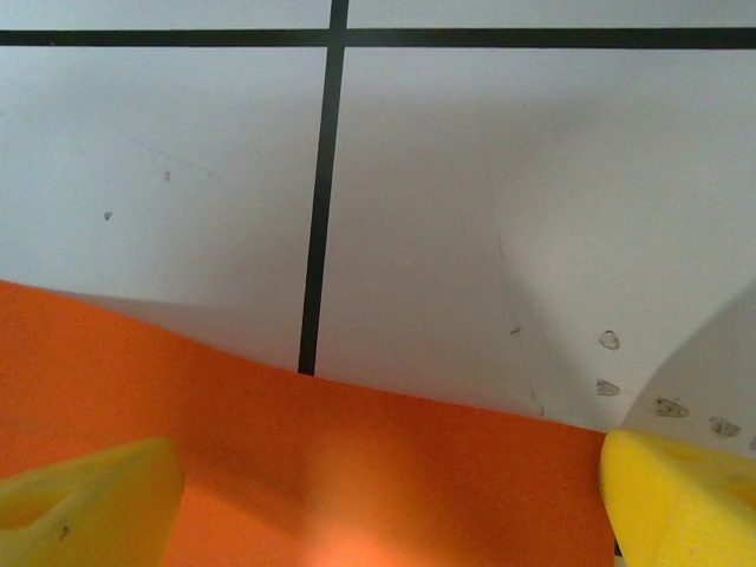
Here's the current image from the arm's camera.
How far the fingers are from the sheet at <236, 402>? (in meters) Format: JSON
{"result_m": 0.040}
